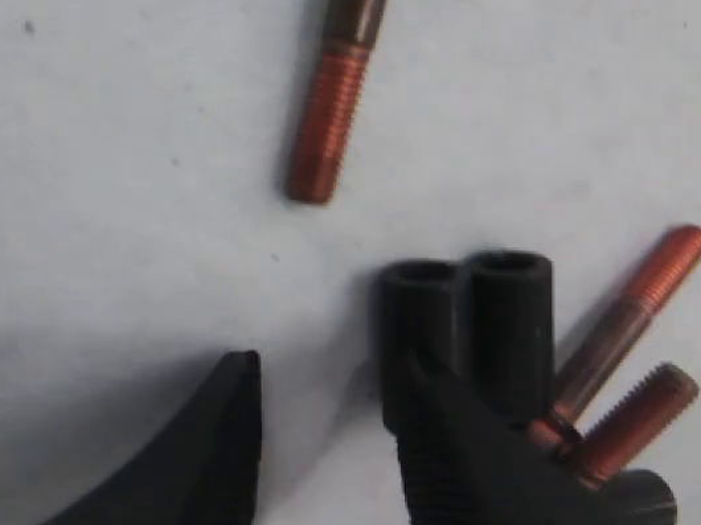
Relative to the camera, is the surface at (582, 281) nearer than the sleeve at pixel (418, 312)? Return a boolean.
False

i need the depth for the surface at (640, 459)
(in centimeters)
Close to 18.9cm.

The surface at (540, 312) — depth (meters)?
The depth is 0.135m.

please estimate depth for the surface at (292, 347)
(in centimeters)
Its depth is about 12.6cm.

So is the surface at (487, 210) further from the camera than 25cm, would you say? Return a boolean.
False

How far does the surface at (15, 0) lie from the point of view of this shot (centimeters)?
About 9.1cm.

